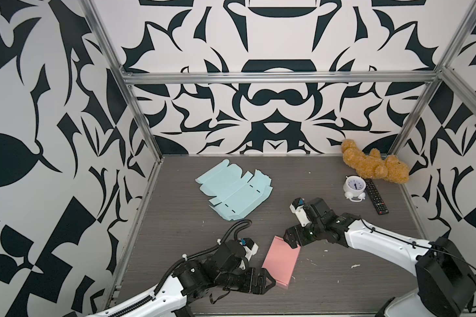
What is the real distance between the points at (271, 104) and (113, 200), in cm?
73.3
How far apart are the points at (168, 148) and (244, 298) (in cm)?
81.9
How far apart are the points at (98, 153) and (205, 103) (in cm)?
45.1
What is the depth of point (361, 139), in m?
1.213
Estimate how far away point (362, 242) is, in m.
0.587
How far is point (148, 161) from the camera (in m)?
1.241
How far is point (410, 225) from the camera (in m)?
1.020
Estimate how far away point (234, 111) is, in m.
1.101
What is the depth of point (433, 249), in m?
0.485
